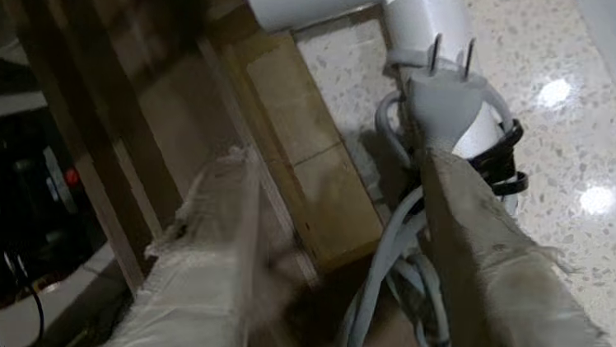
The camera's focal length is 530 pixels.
1. Need depth of point (x=124, y=39) from the camera.
A) 64.7 in
B) 17.1 in
C) 33.2 in
D) 8.8 in
C
2. Give the 3D distance separating point (x=119, y=24) and point (x=193, y=33).
A) 4.9 in
B) 10.1 in
A
3. how far is it point (x=483, y=155) to point (x=242, y=33)
A) 26.2 in
B) 13.8 in
C) 7.3 in
A
4. Between point (x=551, y=183) and point (x=47, y=245), how far is it?
A) 162.9 in
B) 34.5 in
C) 74.9 in
B
5. From where this photo was taken, how far away is point (x=242, y=33)?
A) 32.6 in
B) 17.8 in
A
